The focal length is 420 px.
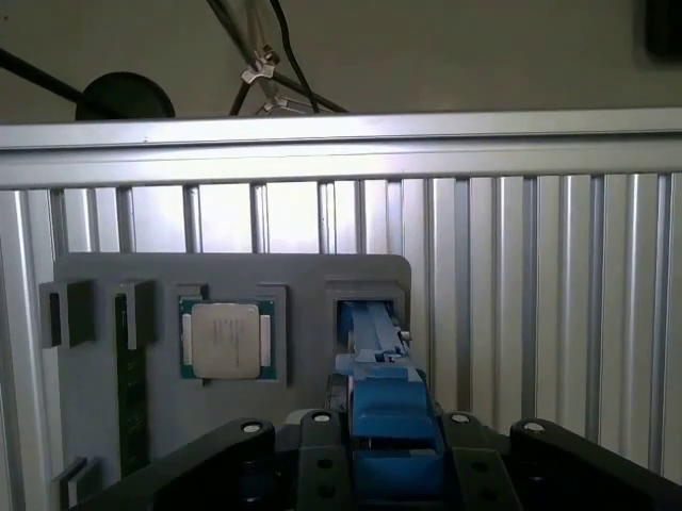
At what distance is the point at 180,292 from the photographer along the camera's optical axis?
23.8cm

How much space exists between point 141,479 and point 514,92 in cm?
116.4

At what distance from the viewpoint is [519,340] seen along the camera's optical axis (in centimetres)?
25.3

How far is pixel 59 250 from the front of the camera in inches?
9.78

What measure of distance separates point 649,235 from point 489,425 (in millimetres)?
150

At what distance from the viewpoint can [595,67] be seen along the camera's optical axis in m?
1.043

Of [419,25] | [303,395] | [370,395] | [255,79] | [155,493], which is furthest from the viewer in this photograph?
[419,25]

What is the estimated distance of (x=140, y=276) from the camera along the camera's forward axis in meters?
0.241

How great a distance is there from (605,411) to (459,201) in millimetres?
156

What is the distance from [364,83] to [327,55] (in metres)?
0.115

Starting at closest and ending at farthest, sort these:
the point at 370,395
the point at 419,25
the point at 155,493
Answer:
the point at 155,493
the point at 370,395
the point at 419,25

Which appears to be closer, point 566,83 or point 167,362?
point 167,362

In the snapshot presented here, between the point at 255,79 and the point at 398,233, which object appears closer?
the point at 398,233

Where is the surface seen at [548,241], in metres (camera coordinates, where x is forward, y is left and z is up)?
(0.253, -0.125, 0.012)

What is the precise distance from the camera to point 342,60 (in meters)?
1.039

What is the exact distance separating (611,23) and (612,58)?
0.085 metres

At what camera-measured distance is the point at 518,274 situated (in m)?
0.253

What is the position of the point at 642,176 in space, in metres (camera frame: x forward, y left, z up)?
(0.252, -0.182, 0.052)

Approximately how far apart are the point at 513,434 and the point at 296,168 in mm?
187

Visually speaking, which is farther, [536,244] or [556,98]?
[556,98]

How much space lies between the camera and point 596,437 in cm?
25.5

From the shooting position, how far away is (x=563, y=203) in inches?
9.97

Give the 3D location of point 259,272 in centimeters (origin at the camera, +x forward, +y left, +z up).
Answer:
(23.9, 4.6, -0.6)
